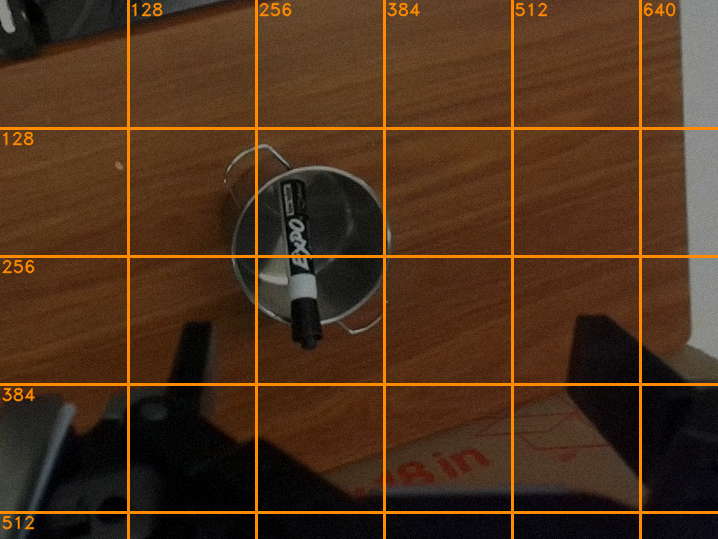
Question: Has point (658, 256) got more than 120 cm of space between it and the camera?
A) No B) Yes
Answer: A

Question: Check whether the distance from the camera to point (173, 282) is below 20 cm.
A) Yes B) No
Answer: B

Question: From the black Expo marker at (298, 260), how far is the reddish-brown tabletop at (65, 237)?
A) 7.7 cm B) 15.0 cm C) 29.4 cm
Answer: B

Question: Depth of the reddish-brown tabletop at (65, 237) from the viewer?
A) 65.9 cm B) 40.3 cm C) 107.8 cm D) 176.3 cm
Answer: B

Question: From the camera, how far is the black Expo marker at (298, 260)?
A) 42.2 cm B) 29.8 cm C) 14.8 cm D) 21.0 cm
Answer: A

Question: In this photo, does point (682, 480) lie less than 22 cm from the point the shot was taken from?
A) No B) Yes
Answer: B

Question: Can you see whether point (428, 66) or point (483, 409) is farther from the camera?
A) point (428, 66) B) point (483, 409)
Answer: B

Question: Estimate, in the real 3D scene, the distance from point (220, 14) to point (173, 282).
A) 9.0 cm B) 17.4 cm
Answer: B

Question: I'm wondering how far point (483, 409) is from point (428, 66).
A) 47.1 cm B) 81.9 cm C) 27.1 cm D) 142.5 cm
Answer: C

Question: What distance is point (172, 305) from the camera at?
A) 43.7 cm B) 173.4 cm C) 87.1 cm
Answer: A

